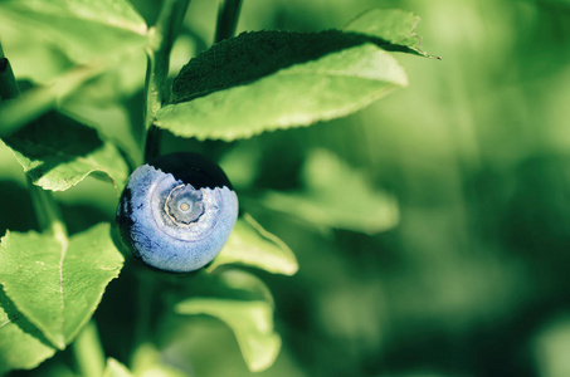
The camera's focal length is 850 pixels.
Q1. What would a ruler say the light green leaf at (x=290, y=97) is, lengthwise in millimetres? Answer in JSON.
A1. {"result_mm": 16}

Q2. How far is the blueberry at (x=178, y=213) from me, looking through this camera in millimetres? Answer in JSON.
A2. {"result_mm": 62}

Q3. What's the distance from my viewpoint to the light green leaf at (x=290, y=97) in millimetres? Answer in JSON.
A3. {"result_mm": 52}

